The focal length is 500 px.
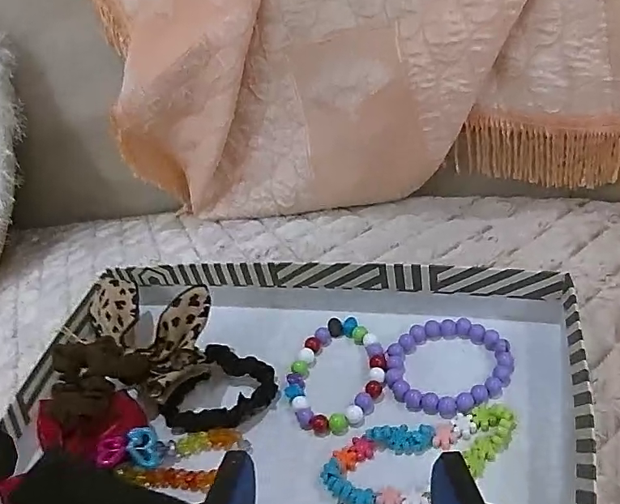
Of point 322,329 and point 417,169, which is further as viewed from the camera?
point 417,169

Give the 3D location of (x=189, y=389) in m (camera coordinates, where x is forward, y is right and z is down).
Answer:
(0.287, -0.073, 0.081)

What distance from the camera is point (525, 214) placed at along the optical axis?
0.362 meters

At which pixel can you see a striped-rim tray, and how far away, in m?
[581,412], 0.192 m

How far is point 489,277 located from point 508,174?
0.416ft

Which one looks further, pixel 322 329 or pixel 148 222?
pixel 148 222

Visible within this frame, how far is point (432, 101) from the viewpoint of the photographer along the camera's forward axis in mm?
338

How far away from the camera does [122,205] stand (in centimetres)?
56.5

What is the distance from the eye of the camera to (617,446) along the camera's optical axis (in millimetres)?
199

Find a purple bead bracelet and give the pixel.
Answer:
[448, 368]

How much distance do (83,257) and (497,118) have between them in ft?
1.363

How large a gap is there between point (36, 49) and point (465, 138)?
1.534 ft

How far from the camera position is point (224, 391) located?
0.938 ft

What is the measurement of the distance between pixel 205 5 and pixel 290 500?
0.358 metres

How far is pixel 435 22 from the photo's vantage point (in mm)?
313

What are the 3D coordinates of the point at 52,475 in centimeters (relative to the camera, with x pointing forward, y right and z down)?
(21.3, -13.5, 10.8)

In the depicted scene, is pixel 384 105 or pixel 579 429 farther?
pixel 384 105

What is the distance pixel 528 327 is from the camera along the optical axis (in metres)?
0.270

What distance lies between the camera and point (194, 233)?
460mm
